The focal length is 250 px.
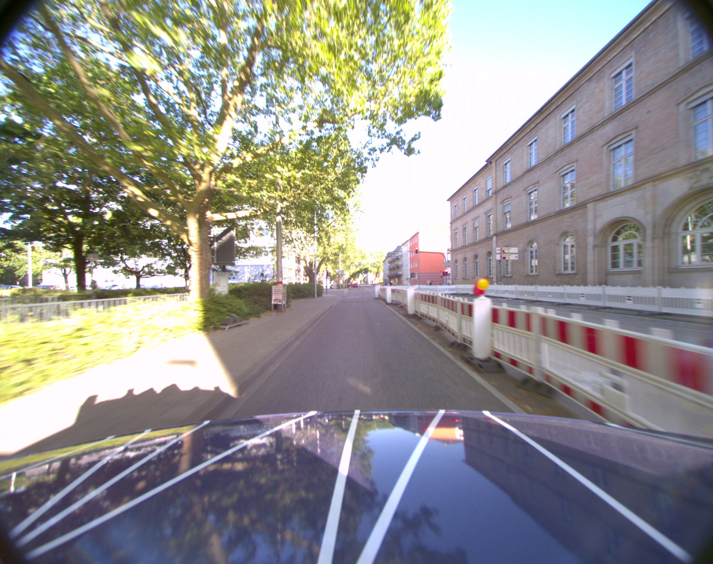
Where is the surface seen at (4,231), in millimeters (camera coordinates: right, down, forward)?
(-17150, -2599, 12157)

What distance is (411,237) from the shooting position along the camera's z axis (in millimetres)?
61207

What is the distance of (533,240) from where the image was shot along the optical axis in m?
19.5

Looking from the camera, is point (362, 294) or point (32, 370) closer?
point (32, 370)

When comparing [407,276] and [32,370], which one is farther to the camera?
[407,276]

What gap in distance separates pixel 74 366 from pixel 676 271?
19.8 metres

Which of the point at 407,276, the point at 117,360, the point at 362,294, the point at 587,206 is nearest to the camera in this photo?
the point at 117,360

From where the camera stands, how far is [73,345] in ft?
12.7

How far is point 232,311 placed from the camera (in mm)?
8257

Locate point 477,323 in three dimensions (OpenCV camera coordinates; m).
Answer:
(2.01, 0.65, 4.20)

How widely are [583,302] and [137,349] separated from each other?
1783 centimetres

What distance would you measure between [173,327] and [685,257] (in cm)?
1918

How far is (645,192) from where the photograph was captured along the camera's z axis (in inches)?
463

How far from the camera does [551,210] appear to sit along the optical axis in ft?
57.6

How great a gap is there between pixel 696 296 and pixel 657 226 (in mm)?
4540

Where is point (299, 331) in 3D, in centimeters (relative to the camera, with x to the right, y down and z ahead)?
(-188, 149, 803)

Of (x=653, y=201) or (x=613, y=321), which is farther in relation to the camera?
(x=653, y=201)

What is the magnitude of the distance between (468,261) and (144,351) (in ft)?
106

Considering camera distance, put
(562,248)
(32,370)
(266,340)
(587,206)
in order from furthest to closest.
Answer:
(562,248) → (587,206) → (266,340) → (32,370)

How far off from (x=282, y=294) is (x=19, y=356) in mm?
8351

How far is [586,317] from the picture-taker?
36.1 ft

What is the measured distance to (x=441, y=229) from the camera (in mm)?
53861

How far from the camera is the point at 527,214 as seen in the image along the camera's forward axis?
792 inches
